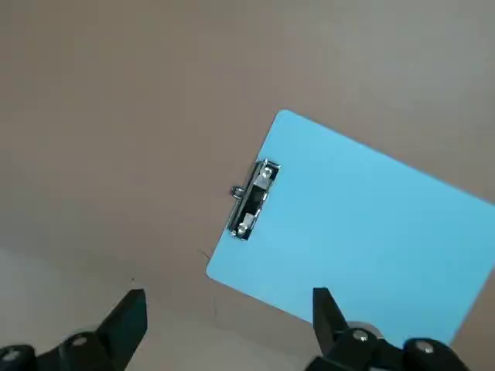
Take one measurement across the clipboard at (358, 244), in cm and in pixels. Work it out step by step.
Actual size: about 29.4 cm
Endpoints: (246, 193), (476, 298)
Size in pixels = sqrt((476 - 246)^2 + (298 - 193)^2) = 253 px
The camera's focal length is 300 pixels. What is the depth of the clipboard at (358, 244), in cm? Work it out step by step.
Depth = focal length * actual size / size in pixels = 300 * 29.4 / 253 = 34.9 cm
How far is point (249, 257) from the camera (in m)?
0.358
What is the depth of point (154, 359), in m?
0.377
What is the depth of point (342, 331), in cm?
10.5
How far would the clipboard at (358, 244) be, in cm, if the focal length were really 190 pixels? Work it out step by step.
Depth = focal length * actual size / size in pixels = 190 * 29.4 / 253 = 22.1 cm
